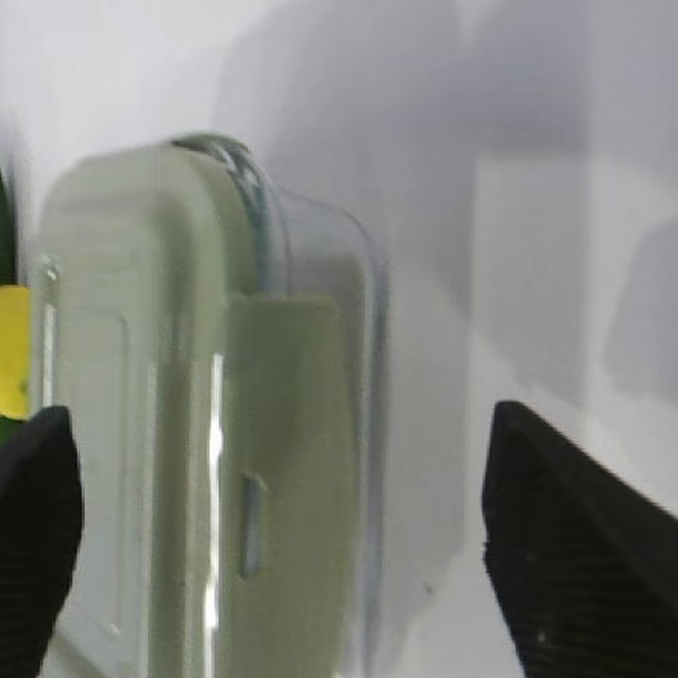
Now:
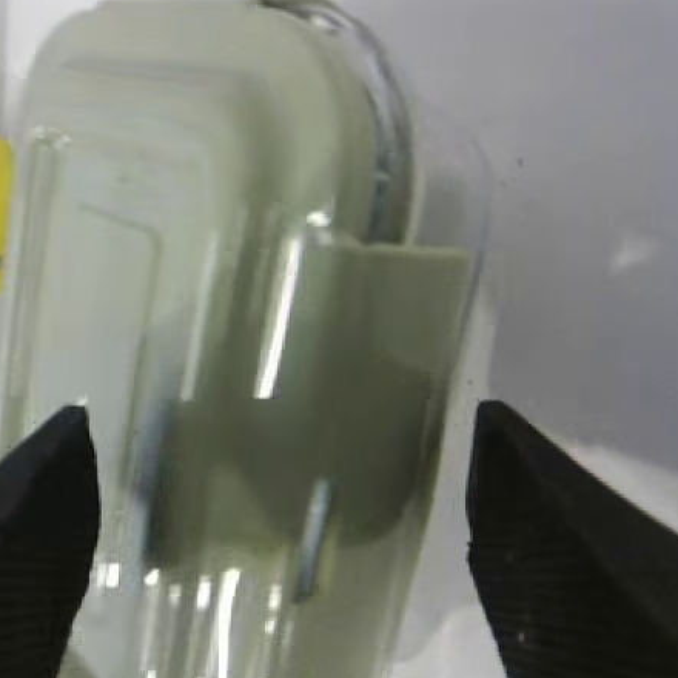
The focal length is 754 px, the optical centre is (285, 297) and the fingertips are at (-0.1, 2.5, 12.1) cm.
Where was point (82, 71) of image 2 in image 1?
[70, 212]
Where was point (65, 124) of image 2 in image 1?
[61, 250]
